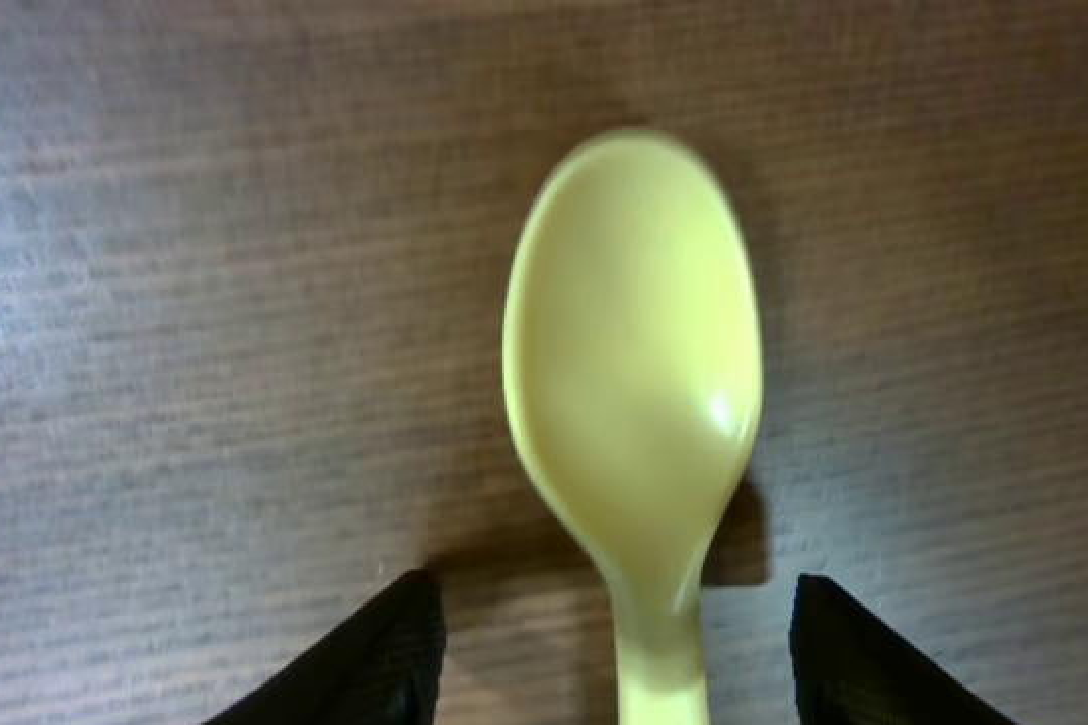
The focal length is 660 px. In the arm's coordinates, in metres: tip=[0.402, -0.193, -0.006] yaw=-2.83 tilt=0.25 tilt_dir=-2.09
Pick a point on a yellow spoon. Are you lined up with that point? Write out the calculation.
Yellow spoon: pixel (633, 341)
Going straight down, the gripper lands at: (614, 603)
Gap right in the image ≈ 0.001 m
Gap up in the image ≈ 0.040 m
Image right, in the arm's axes = (cos(yaw), sin(yaw)) = (cos(-2.83), sin(-2.83)) = (-0.952, -0.307)
Image up, in the arm's axes = (-sin(yaw), cos(yaw)) = (0.307, -0.952)
Move = gap right × image right + gap up × image up = 0.001 × (-0.952, -0.307) + 0.040 × (0.307, -0.952) = (0.011, -0.038) m
Target = tip + move = (0.402, -0.193) + (0.011, -0.038) = (0.413, -0.231) m
Length of the move = √(0.011² + (-0.038)²) = 0.040 m
Lined up (within 0.02 m)? 0.040 ≥ 0.02, so no
